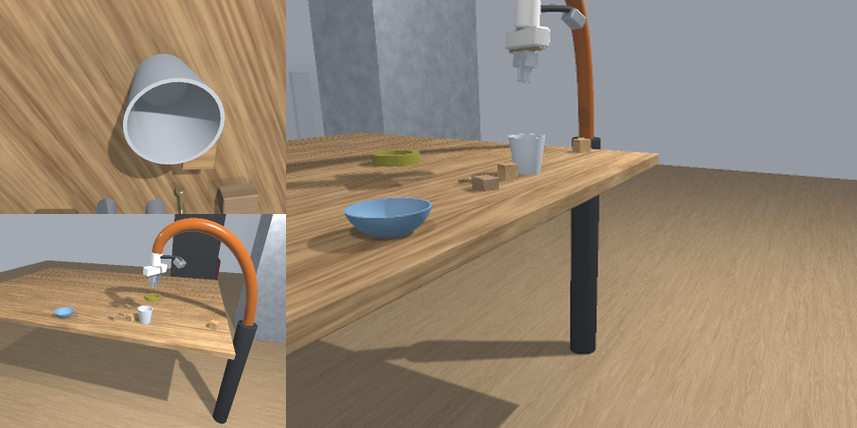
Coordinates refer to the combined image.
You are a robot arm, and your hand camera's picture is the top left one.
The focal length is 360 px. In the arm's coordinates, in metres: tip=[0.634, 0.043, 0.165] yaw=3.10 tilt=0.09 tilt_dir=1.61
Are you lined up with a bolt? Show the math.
Bolt: pixel (180, 194)
Spot straight below the gripper: (120, 63)
Offset right in the image: about 0.070 m
Offset up in the image: about -0.148 m
Image right, in the arm's axes = (cos(yaw), sin(yaw)) = (cos(3.10), sin(3.10)) = (-0.999, 0.042)
Image up, in the arm's axes = (-sin(yaw), cos(yaw)) = (-0.042, -0.999)
Move = offset right * image right + offset up * image up = 0.070 * (-0.999, 0.042) + (-0.148) * (-0.042, -0.999) = (-0.064, 0.151) m
New position = tip + move = (0.634, 0.043) + (-0.064, 0.151) = (0.570, 0.194) m
Distance to move = sqrt((-0.064)^2 + 0.151^2) = 0.164 m
Lined up (within 0.02 m)? 0.164 >= 0.02, so no
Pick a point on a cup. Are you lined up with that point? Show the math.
Cup: pixel (171, 112)
Spot straight below the gripper: (120, 63)
Offset right in the image: about 0.048 m
Offset up in the image: about -0.041 m
Image right, in the arm's axes = (cos(yaw), sin(yaw)) = (cos(3.10), sin(3.10)) = (-0.999, 0.042)
Image up, in the arm's axes = (-sin(yaw), cos(yaw)) = (-0.042, -0.999)
Move = offset right * image right + offset up * image up = 0.048 * (-0.999, 0.042) + (-0.041) * (-0.042, -0.999) = (-0.046, 0.043) m
New position = tip + move = (0.634, 0.043) + (-0.046, 0.043) = (0.588, 0.086) m
Distance to move = sqrt((-0.046)^2 + 0.043^2) = 0.063 m
Lined up (within 0.02 m)? 0.063 >= 0.02, so no
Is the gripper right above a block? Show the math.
Block: pixel (238, 201)
Spot straight below the gripper: (120, 63)
Offset right in the image: about 0.131 m
Offset up in the image: about -0.149 m
Image right, in the arm's axes = (cos(yaw), sin(yaw)) = (cos(3.10), sin(3.10)) = (-0.999, 0.042)
Image up, in the arm's axes = (-sin(yaw), cos(yaw)) = (-0.042, -0.999)
Move = offset right * image right + offset up * image up = 0.131 * (-0.999, 0.042) + (-0.149) * (-0.042, -0.999) = (-0.125, 0.154) m
New position = tip + move = (0.634, 0.043) + (-0.125, 0.154) = (0.509, 0.197) m
Distance to move = sqrt((-0.125)^2 + 0.154^2) = 0.198 m
Lined up (within 0.02 m)? 0.198 >= 0.02, so no
